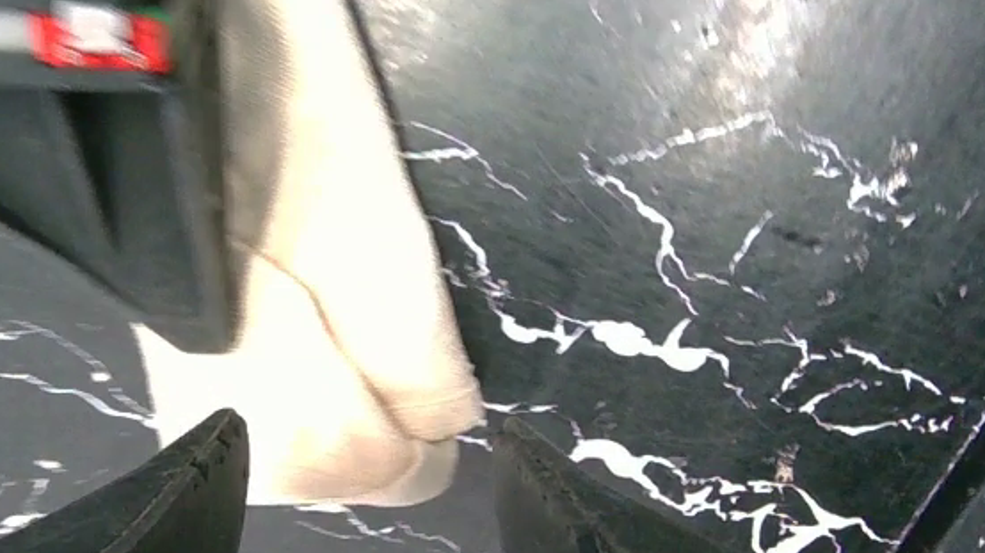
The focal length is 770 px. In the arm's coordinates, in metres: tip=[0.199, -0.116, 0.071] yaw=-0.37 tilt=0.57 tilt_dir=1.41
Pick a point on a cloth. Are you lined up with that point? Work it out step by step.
Cloth: at (344, 376)
Where the gripper would land: (393, 349)
Gap right in the picture ≈ -0.012 m
Gap up in the picture ≈ -0.007 m
Picture right, in the arm's axes = (cos(yaw), sin(yaw)) = (cos(-0.37), sin(-0.37)) = (0.932, -0.362)
Picture up, in the arm's axes = (-sin(yaw), cos(yaw)) = (0.362, 0.932)
Move = gap right × picture right + gap up × picture up = -0.012 × (0.932, -0.362) + (-0.007) × (0.362, 0.932) = (-0.014, -0.002) m
Goal = tip + move = (0.199, -0.116) + (-0.014, -0.002) = (0.185, -0.118) m
Length of the move = √((-0.014)² + (-0.002)²) = 0.014 m
Lined up (within 0.02 m)? 0.014 < 0.02, so yes
